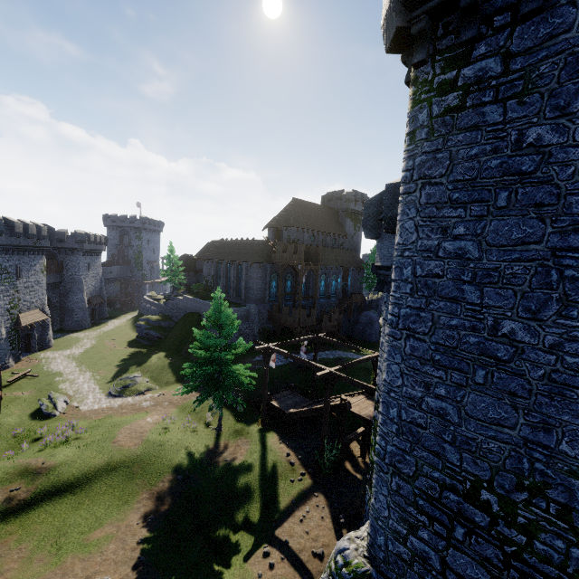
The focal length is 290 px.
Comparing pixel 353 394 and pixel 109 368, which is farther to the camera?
pixel 109 368

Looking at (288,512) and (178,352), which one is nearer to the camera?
(288,512)

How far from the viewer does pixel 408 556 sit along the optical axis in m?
7.27

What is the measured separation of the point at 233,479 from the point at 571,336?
18528 mm

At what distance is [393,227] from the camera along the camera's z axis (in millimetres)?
10977

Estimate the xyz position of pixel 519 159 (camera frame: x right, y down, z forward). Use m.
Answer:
(4.35, -2.45, 5.47)

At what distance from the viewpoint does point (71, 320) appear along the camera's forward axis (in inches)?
2005

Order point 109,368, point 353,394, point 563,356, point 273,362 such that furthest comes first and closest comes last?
point 109,368 → point 273,362 → point 353,394 → point 563,356

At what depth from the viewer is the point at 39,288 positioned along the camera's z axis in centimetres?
3988

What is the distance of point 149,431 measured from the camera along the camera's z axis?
71.3 ft

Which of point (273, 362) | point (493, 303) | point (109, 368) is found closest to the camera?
point (493, 303)

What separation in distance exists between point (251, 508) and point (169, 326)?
36.2 metres

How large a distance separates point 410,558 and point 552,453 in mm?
4591

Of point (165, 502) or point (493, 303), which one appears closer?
point (493, 303)

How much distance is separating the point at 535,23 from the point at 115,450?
2688 cm

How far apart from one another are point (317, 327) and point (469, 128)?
36701mm

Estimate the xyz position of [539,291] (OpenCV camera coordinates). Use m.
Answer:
(4.59, 0.04, 5.31)

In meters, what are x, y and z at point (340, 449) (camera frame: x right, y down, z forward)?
(3.35, 10.45, 18.95)

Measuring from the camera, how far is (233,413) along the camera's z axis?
81.1 ft

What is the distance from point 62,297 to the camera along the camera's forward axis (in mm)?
51062

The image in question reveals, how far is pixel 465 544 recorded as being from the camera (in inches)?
249

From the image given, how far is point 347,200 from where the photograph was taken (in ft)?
184

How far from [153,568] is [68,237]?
53.2 metres
